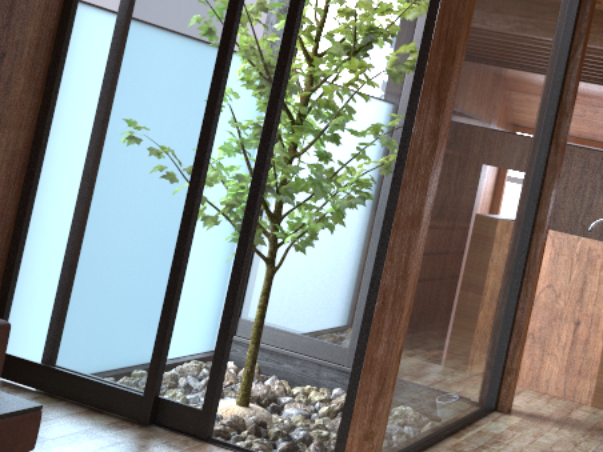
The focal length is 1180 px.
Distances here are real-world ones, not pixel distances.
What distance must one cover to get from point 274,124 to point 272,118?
3 cm

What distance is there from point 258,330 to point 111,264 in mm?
1107

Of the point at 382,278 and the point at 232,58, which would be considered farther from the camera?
the point at 232,58

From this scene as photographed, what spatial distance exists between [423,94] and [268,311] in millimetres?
2788

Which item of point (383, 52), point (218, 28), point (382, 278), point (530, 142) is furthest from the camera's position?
point (383, 52)

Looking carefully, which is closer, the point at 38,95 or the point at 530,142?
the point at 38,95

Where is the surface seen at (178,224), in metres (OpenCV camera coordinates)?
(-0.46, -0.01, 4.55)

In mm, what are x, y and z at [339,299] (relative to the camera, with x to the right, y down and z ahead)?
(211, 397, 6516)

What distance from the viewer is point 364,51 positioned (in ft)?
17.3

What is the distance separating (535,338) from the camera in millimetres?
6913

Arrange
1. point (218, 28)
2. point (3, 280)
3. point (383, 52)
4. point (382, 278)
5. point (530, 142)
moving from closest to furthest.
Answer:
point (382, 278), point (218, 28), point (3, 280), point (530, 142), point (383, 52)

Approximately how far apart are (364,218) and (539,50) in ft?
4.83

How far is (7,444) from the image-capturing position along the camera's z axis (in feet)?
12.3

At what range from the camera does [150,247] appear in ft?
15.1

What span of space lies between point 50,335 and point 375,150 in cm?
232

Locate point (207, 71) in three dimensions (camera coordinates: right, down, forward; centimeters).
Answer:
(-36, -59, 451)

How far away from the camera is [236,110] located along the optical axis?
4511 millimetres

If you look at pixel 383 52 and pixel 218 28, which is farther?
pixel 383 52

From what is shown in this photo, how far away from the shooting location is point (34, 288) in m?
4.80

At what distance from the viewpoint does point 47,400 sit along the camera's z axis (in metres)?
4.67

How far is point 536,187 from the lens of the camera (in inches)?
237

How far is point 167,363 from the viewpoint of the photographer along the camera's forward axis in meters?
4.61

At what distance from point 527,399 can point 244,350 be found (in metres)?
1.60
